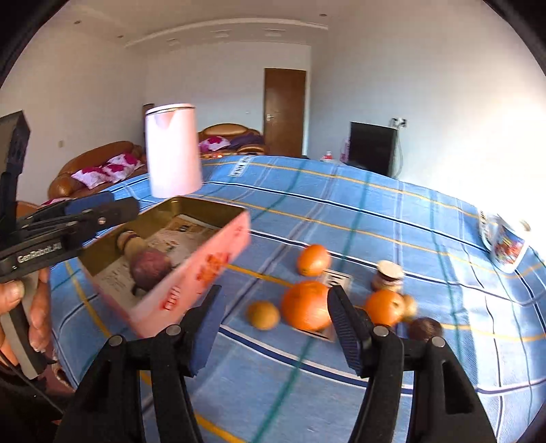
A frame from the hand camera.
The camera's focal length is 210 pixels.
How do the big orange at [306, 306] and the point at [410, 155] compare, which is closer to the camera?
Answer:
big orange at [306, 306]
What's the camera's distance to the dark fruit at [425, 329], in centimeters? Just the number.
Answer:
13.7
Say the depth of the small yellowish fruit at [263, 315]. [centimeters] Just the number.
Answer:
16.3
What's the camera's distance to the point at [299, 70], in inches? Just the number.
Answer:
131.0
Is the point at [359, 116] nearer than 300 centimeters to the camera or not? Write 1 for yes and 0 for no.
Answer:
1
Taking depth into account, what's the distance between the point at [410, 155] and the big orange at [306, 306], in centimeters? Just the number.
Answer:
169.0
